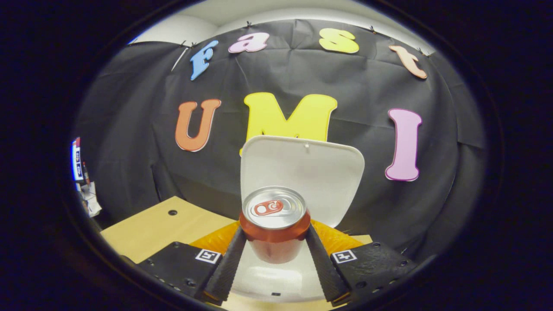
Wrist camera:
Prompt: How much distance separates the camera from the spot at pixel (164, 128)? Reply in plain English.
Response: In this image, the depth of the spot at pixel (164, 128) is roughly 61.9 cm.

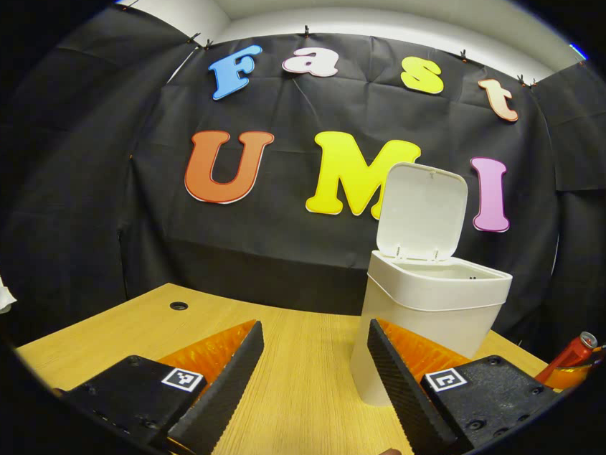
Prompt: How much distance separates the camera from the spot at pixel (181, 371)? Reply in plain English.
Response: In this image, the depth of the spot at pixel (181, 371) is roughly 6.8 cm.

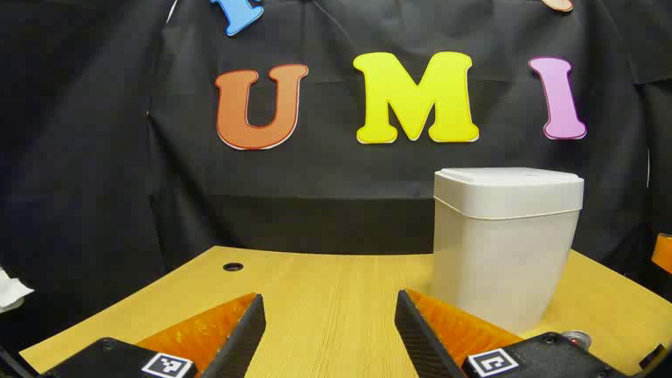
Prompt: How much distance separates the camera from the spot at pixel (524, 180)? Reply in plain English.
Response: In this image, the depth of the spot at pixel (524, 180) is roughly 25.3 cm.

